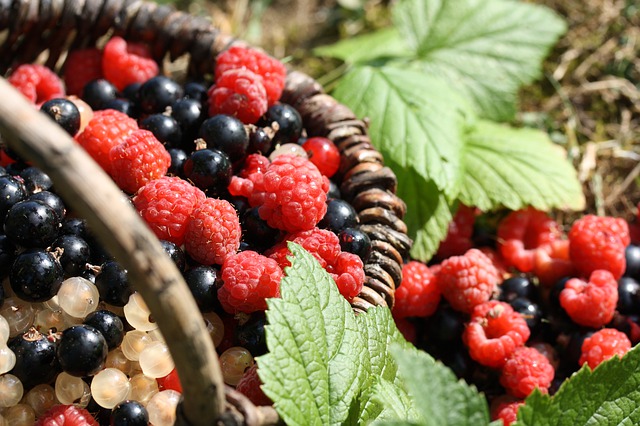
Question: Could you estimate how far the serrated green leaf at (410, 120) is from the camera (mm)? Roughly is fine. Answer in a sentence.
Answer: The depth is 330 mm.

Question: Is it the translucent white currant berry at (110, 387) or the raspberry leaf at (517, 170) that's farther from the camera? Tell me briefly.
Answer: the raspberry leaf

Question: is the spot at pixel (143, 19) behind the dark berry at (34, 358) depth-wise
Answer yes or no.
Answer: Yes

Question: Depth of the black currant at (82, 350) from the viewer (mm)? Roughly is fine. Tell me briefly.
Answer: 246 mm, roughly.

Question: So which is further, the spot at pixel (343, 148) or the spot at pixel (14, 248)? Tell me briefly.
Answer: Looks like the spot at pixel (343, 148).

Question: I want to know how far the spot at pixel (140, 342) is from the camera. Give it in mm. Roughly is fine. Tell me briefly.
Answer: Somewhere near 256 mm.

